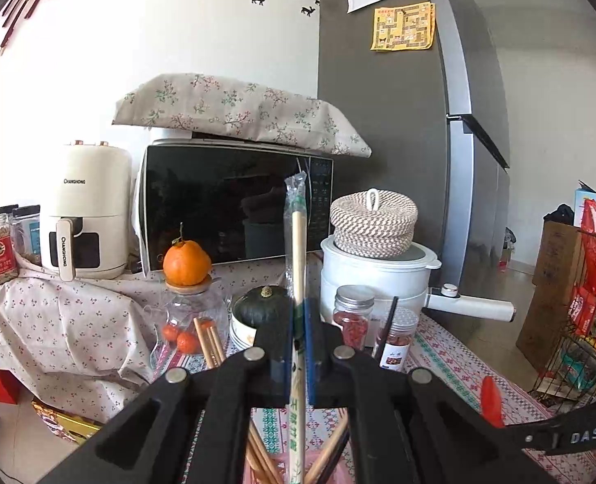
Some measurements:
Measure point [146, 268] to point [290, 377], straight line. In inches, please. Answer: 18.4
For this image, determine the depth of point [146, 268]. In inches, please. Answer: 17.0
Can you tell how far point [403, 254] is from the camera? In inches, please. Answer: 17.2
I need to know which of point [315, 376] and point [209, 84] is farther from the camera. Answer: point [209, 84]
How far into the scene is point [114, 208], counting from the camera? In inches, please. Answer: 16.9
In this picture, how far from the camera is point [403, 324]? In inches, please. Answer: 12.5
